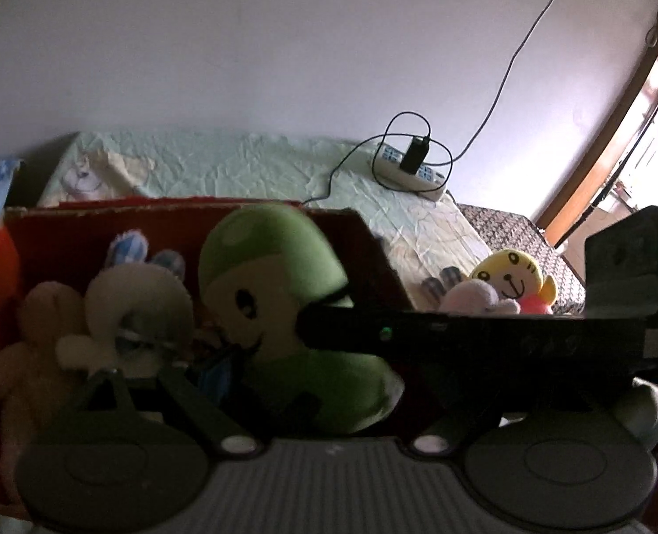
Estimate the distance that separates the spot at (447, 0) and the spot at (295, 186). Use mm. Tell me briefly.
Around 520 millimetres.
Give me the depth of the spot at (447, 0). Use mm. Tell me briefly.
Its depth is about 478 millimetres.
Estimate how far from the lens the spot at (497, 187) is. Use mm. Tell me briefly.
Looks like 1026 millimetres.
